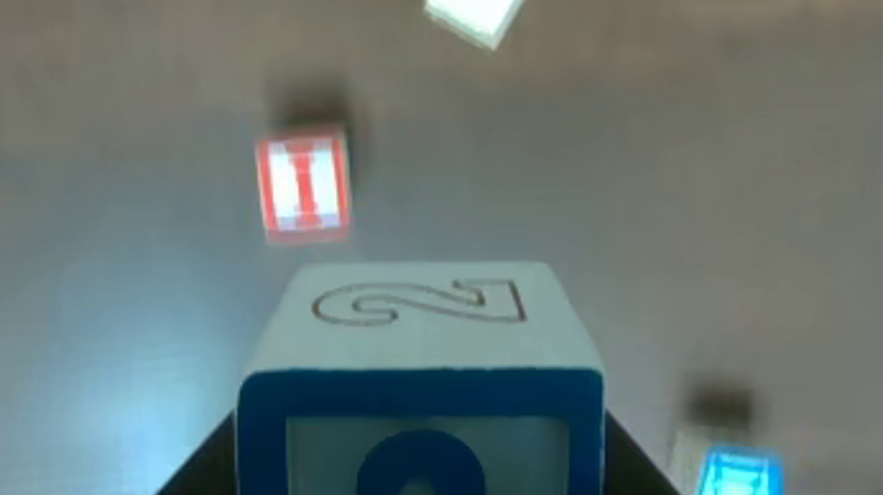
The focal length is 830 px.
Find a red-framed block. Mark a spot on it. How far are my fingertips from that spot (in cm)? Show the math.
Where the fingertips would meet: at (405, 444), depth: about 9.5 cm
Red-framed block: at (299, 159), depth: about 29.1 cm
Forward = object depth - fingertip depth = 29.1 - 9.5 = 19.6 cm
Right of the fingertips: about -3.9 cm
Down from the fingertips: about -3.1 cm
Straight-line distance = sqrt(forward^2 + right^2 + down^2) = sqrt(19.6^2 + (-3.9)^2 + (-3.1)^2) = 20.2 cm
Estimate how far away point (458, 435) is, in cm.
7.2
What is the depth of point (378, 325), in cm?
8.0
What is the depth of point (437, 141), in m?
0.322
